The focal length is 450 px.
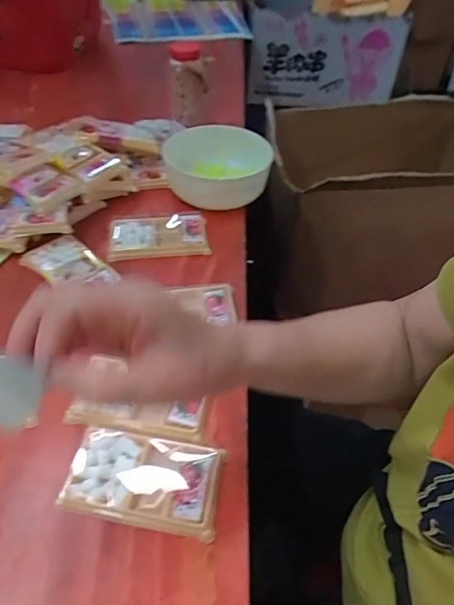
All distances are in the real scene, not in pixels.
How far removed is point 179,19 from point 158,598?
152.3 cm

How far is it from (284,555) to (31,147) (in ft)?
2.171

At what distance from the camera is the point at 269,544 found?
0.563 metres

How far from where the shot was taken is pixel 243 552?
1.219 ft

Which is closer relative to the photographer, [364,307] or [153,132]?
[364,307]

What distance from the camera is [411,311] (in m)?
0.390

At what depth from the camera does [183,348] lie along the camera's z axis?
243 millimetres

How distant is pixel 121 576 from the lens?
353 millimetres

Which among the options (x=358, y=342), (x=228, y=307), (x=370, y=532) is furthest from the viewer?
(x=228, y=307)

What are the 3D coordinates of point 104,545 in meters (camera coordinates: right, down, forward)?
(-0.101, 0.200, 0.370)

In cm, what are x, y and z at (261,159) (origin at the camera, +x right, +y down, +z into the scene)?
(6.2, -25.9, 81.7)

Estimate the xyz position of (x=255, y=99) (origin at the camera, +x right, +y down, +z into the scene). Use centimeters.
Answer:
(9.9, -71.6, 158.9)

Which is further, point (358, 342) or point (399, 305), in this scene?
point (399, 305)

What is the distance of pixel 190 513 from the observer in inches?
15.11

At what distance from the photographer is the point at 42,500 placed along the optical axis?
0.398m

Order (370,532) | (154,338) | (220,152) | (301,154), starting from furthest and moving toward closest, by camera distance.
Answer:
1. (301,154)
2. (220,152)
3. (370,532)
4. (154,338)

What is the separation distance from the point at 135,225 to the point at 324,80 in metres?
1.270

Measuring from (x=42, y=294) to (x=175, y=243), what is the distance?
400 mm

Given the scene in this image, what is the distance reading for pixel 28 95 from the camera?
1024 millimetres

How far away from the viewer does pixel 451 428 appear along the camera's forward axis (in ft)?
0.968

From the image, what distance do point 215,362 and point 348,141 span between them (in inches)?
44.02

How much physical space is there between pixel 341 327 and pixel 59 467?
284 mm

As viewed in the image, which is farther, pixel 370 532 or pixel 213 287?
pixel 213 287
